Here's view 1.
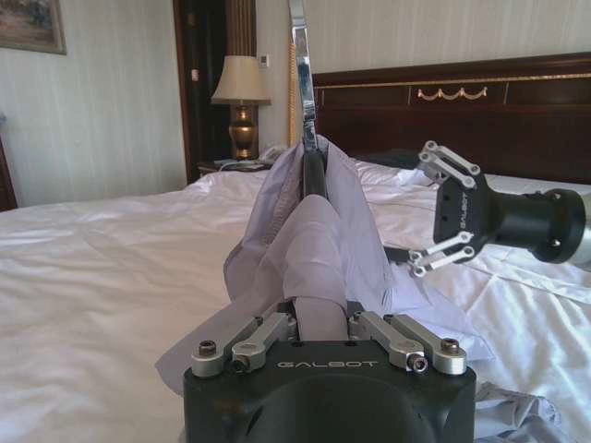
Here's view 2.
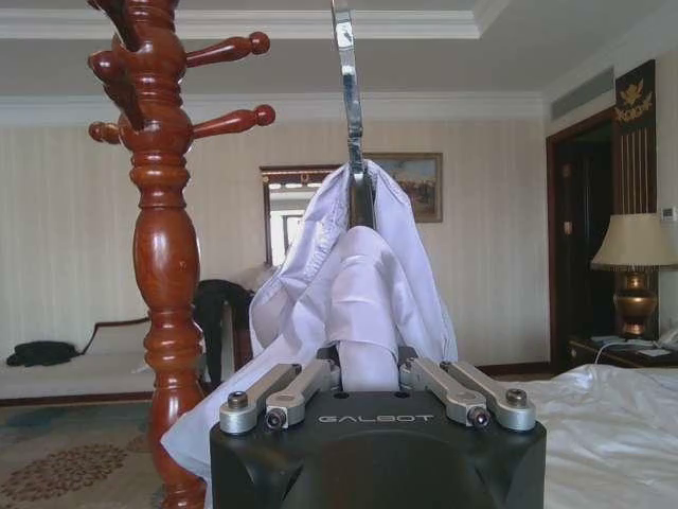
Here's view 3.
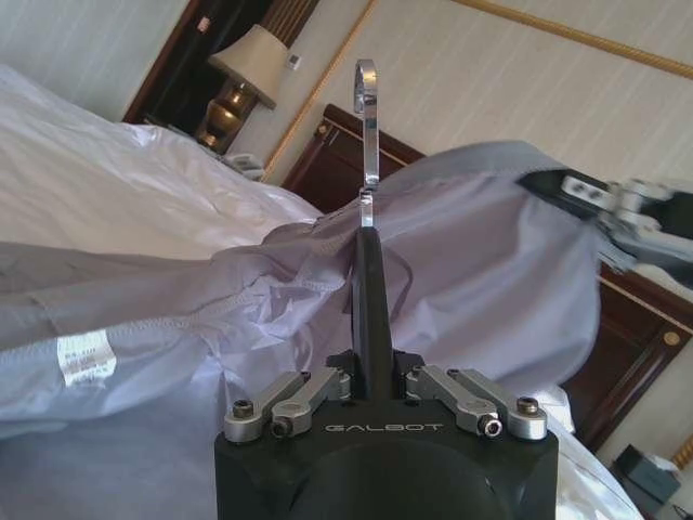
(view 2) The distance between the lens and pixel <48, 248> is 3.46 m.
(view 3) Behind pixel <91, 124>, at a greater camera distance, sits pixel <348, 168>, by 1.05 m.
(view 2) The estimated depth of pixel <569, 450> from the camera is 1.15 m.
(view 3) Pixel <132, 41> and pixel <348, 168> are 2.11 m apart.
